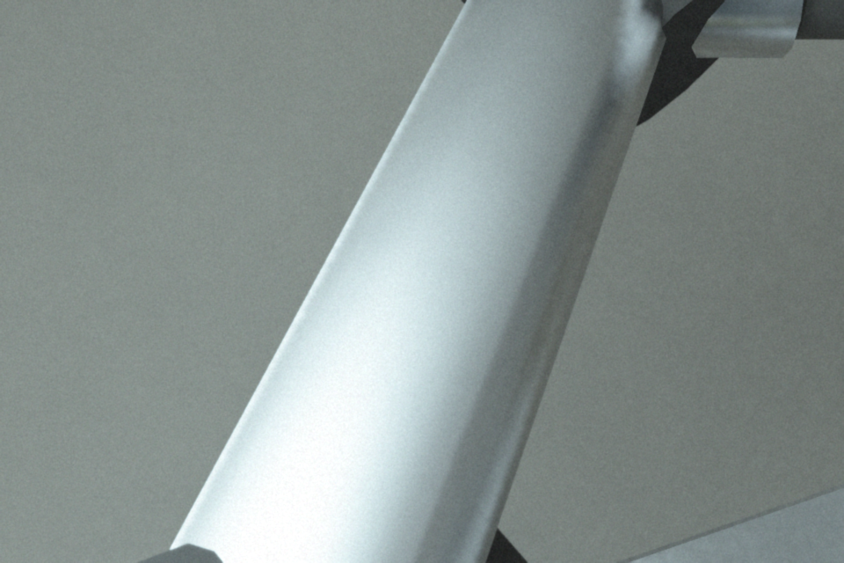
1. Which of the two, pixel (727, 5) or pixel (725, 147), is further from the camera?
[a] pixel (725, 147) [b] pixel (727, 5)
a
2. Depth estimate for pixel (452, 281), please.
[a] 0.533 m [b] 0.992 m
a
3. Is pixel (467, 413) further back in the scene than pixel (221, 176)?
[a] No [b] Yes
a
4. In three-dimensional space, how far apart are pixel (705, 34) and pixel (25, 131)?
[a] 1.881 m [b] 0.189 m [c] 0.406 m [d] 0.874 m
d
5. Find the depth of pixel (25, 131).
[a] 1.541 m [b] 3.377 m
a
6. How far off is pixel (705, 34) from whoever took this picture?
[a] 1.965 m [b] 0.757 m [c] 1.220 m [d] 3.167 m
b
